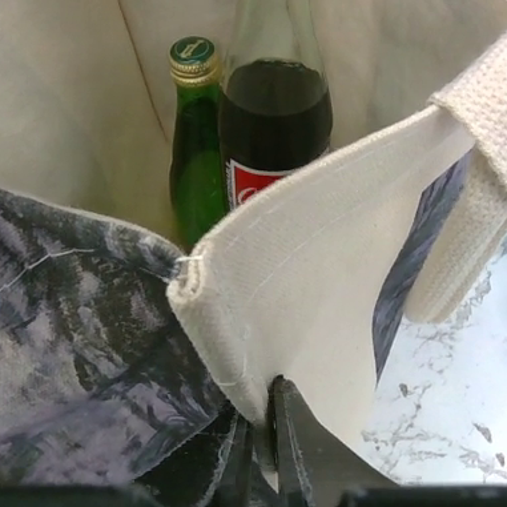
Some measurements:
The Perrier bottle is positioned to the gripper's left.
In the pointing direction, the distance still to close between the jaws and the canvas bag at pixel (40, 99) is 201 mm.
The left/right gap between the gripper fingers and the beverage at pixel (274, 105) measures 5 mm right.
The forward offset of the Perrier bottle from the gripper's fingertips along the tool axis is 212 mm.
For the fingertips to be even with the beverage at pixel (274, 105), the arm must advance 155 mm.
The lateral shift required before the jaws line up with the canvas bag is 125 mm left.
